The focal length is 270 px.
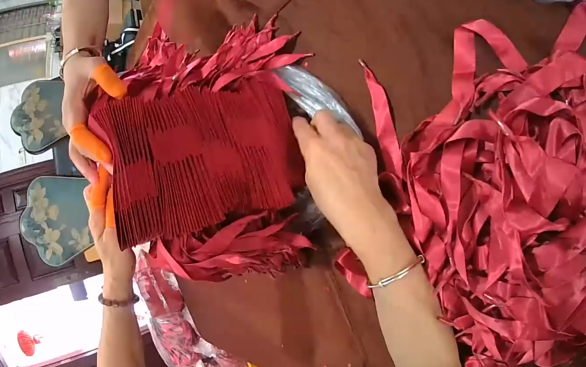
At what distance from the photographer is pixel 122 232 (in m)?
0.202

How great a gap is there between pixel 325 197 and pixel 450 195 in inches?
4.28

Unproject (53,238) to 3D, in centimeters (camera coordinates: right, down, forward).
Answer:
(-117.8, 24.5, 94.8)

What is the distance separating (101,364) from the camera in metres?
0.232

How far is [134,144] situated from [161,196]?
0.057m

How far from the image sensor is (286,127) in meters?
0.331

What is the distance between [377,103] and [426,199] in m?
0.109

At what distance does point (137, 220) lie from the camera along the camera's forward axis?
208 mm

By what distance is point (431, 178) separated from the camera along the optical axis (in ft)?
0.721

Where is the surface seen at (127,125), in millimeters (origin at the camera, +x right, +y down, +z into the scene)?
(-156, -59, 223)

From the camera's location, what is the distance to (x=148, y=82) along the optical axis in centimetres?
28.3

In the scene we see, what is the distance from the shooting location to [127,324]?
0.264 m

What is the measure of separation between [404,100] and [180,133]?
280mm

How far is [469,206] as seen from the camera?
0.634 ft

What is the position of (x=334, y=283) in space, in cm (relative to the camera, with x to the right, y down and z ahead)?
(5.7, 13.0, 34.4)

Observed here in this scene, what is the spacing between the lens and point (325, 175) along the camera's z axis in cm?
23.7
